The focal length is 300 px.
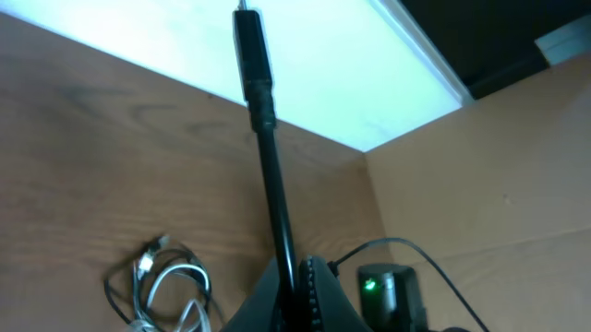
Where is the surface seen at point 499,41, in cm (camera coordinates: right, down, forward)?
(52.2, -32.6, 76.9)

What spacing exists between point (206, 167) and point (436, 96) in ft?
2.15

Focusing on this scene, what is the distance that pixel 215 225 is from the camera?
21.19 inches

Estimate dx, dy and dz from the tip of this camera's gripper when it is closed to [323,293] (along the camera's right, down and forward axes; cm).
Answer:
(0.7, -0.5, -2.7)

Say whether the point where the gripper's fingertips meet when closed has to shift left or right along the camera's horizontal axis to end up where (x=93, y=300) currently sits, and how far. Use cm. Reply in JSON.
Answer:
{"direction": "left", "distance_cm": 25.3}

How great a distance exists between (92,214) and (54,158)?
89 mm

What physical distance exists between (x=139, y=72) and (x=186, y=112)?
10.5 centimetres

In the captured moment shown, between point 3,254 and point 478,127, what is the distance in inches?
40.90

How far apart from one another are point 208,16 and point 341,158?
614 millimetres

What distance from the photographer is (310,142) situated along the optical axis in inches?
34.60

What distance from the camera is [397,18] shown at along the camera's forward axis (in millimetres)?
571

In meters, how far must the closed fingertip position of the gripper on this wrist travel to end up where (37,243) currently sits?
0.40

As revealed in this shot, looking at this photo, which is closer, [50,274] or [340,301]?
[340,301]

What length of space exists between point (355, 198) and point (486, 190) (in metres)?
0.37

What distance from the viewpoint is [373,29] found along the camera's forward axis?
56.7 cm

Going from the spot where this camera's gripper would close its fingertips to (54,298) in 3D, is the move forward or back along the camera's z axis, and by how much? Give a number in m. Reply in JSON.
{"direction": "forward", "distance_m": 0.249}

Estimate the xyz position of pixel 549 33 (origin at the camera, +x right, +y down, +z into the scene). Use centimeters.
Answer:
(66.7, -35.2, 78.5)

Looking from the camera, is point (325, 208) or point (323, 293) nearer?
point (323, 293)

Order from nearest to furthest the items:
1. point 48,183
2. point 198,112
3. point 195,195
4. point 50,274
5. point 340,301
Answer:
point 340,301, point 50,274, point 48,183, point 195,195, point 198,112

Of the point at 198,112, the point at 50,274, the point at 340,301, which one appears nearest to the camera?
the point at 340,301

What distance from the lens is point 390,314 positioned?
32.8cm

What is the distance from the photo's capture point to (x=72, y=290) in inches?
14.10

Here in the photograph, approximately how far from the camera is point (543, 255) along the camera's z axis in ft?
2.40

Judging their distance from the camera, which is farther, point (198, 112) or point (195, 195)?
point (198, 112)

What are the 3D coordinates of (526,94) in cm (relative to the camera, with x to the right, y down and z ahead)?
(62.8, -19.7, 81.3)

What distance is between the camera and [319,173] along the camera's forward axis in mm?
851

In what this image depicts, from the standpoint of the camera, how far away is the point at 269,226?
2.078 ft
